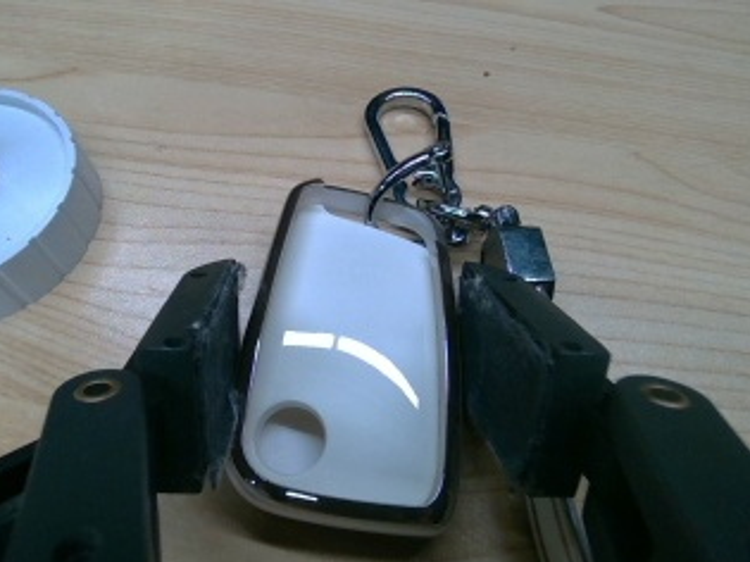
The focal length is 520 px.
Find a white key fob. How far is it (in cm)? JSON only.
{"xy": [344, 463], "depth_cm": 8.7}
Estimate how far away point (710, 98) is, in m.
0.147
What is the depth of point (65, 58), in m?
0.155
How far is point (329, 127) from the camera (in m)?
0.142
